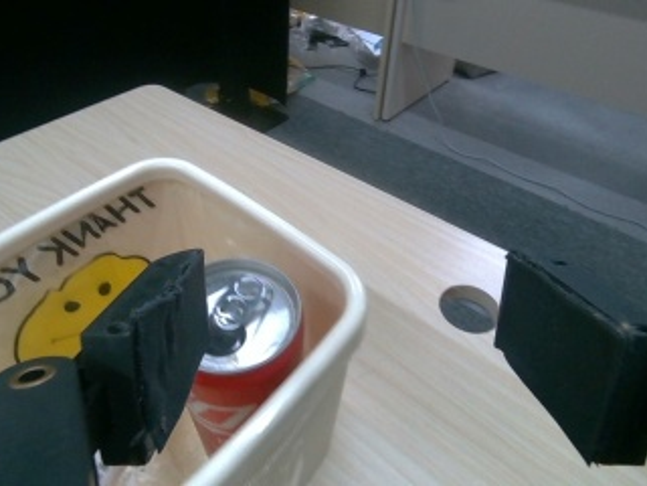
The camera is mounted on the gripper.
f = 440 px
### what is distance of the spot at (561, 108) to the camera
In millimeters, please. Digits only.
1937

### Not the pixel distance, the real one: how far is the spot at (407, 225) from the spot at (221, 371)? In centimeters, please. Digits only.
31

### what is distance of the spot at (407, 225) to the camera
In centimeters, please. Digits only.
44

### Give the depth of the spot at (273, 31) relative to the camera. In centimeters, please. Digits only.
146

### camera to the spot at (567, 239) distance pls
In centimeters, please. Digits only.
136

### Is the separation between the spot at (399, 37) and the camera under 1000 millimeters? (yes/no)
no

